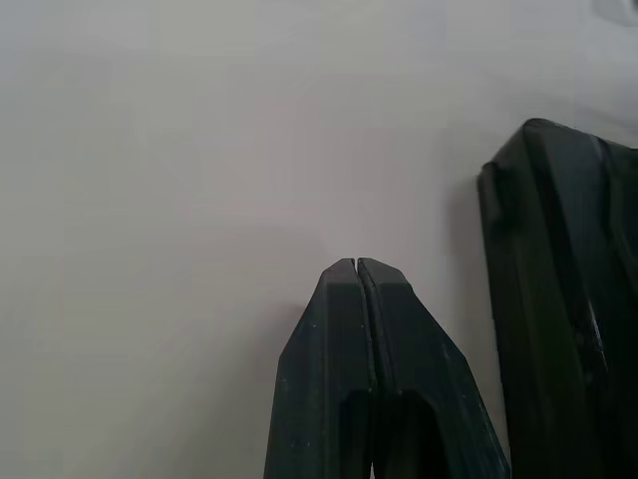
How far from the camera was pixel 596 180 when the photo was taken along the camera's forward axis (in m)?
0.126

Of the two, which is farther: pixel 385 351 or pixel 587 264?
pixel 587 264

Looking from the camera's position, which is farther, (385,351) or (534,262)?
(534,262)

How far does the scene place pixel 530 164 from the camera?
0.128 meters

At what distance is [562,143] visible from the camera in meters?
0.133

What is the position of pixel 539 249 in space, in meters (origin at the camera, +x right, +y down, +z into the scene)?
(0.063, 0.003, 0.112)

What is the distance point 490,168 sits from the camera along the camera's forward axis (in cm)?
14.7

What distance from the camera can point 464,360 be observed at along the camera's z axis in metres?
0.063

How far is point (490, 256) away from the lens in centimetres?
13.6

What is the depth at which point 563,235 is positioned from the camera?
0.355ft

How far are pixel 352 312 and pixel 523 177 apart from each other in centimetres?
9.4

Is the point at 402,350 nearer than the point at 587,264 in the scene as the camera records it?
Yes

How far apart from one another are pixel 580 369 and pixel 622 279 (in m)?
0.027

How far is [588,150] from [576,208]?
0.034 metres

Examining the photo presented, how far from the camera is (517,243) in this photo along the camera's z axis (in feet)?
0.399

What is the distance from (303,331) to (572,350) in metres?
0.069

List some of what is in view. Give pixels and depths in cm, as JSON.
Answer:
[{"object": "case", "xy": [558, 300], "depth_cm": 9.9}]

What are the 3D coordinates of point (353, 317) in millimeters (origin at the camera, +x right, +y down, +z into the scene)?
(6, 13, 67)
